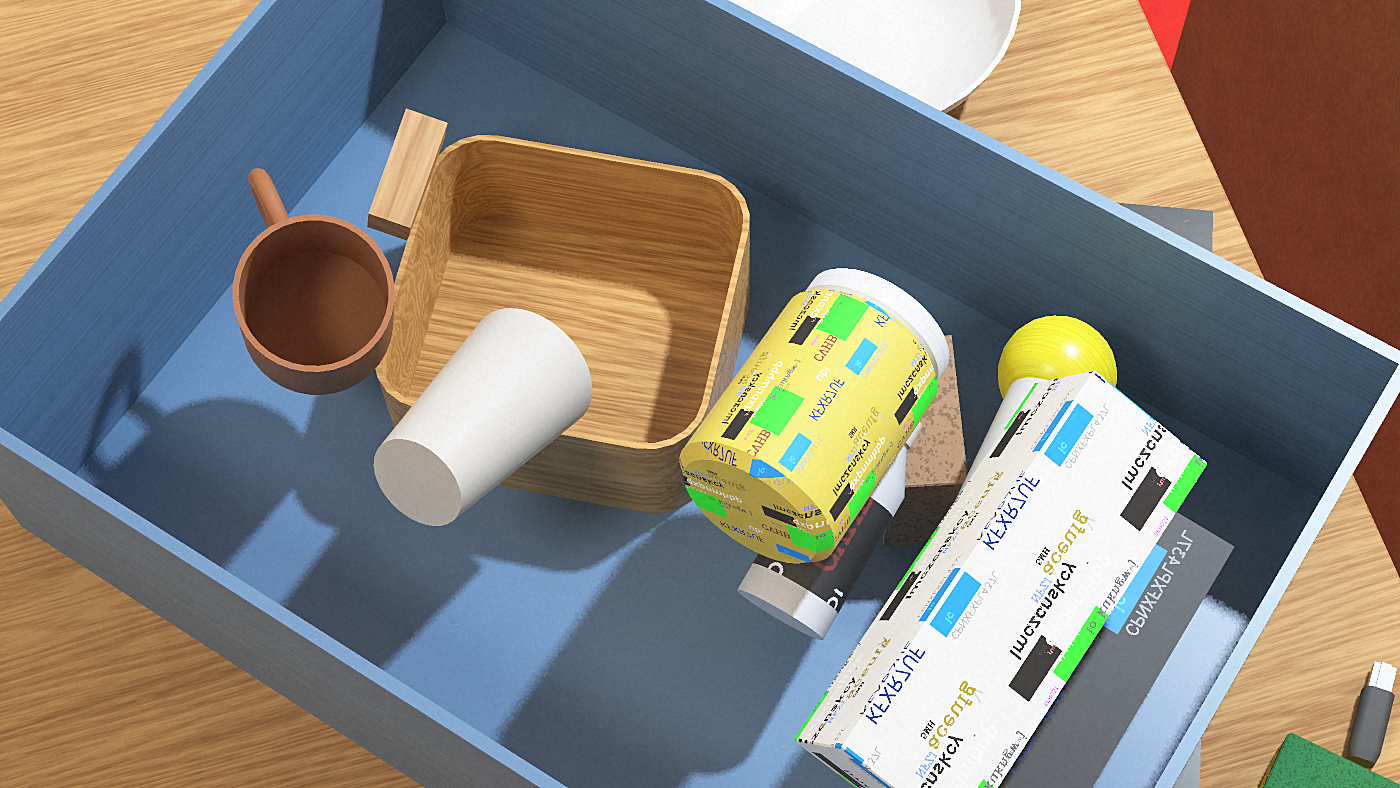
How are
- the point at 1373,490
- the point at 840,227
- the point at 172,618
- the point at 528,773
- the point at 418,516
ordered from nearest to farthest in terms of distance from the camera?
the point at 528,773 < the point at 418,516 < the point at 172,618 < the point at 840,227 < the point at 1373,490

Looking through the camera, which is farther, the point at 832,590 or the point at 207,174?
the point at 207,174

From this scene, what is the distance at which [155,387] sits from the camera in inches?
51.93

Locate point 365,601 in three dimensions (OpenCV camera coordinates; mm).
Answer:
(-180, 112, 1261)

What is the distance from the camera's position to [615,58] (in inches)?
52.47

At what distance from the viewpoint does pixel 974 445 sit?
1.292 m

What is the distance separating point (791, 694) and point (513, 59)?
431mm

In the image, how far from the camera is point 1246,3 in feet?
6.895

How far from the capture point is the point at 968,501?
42.85 inches

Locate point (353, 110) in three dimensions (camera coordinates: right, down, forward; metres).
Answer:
(-0.203, -0.166, 1.371)

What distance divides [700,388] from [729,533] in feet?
0.633

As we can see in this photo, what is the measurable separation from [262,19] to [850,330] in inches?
14.37

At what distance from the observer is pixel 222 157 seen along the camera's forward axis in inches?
49.72

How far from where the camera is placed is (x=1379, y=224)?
76.59 inches

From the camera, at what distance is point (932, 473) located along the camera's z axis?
1198mm

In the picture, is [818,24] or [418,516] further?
[818,24]

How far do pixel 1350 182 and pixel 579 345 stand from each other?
3.007 feet
